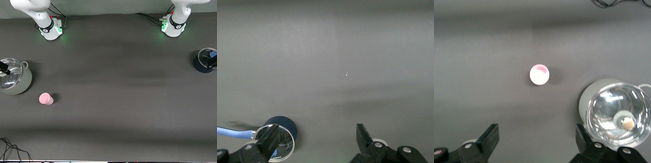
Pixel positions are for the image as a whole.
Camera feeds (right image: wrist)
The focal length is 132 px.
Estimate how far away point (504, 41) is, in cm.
58.2
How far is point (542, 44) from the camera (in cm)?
57.7
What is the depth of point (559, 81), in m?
0.595
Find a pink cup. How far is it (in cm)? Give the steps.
Location: (539, 74)
Edges: (539, 64), (539, 85)
Apparent span = 85 - 64 = 21 px
Real span: about 8.2 cm
Depth = focal length * real span / apparent span = 132 * 8.2 / 21 = 51.5 cm
